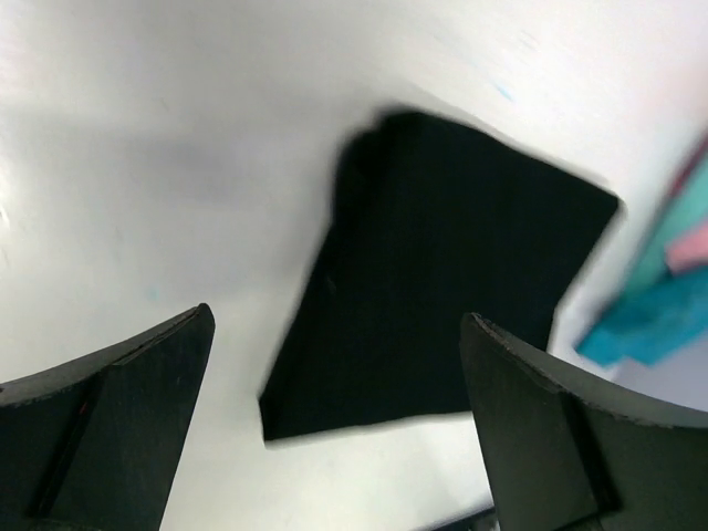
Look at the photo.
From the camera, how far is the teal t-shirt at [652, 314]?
The depth is 50.2 cm.

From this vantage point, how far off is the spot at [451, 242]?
Close to 31.4 cm.

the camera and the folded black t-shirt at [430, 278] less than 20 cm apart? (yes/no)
No

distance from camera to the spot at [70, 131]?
Maybe 17.7 cm.

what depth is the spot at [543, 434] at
Maybe 8.4 cm.

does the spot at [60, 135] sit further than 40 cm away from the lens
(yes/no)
No

